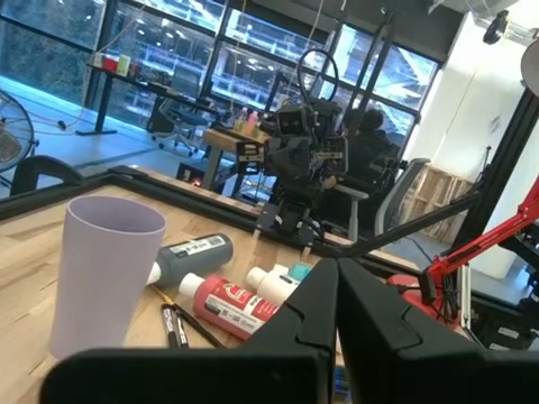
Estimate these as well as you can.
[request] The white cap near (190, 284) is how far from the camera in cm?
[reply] 41.7
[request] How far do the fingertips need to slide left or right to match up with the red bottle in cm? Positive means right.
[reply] -9.9
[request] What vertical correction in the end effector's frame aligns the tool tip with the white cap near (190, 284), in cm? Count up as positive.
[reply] -17.2
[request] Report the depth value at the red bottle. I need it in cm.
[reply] 39.8
